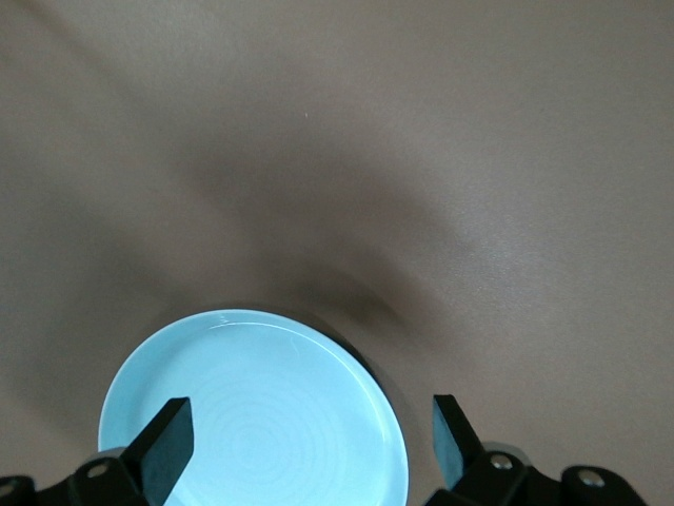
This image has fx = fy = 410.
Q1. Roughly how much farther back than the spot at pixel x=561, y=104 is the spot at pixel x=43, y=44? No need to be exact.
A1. 3cm.

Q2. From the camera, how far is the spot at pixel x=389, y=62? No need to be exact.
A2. 22cm.

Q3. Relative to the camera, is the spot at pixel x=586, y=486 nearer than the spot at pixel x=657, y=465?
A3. Yes.

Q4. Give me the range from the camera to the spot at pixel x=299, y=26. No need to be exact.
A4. 22cm.

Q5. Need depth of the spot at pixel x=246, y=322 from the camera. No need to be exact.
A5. 23cm.

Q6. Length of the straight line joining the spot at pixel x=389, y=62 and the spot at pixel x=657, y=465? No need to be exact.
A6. 26cm.

